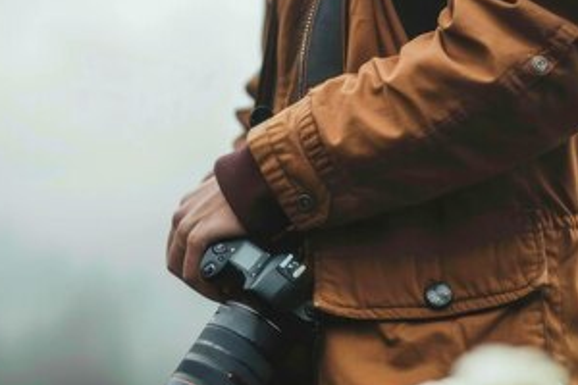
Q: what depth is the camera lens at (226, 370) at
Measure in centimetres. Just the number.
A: 149.1
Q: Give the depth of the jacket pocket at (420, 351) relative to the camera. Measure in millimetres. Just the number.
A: 1470
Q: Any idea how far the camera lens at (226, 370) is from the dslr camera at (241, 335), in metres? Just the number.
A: 0.033
